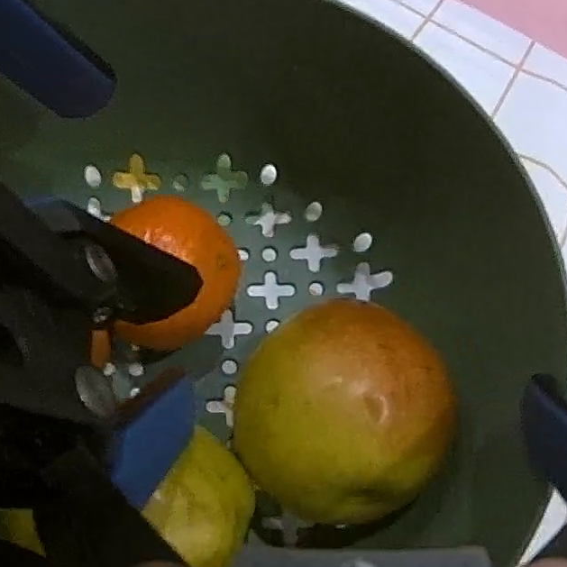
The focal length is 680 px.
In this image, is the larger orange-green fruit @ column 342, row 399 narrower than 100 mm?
yes
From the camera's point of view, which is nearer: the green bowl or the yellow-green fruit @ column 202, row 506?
the yellow-green fruit
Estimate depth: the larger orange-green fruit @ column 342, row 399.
164 mm
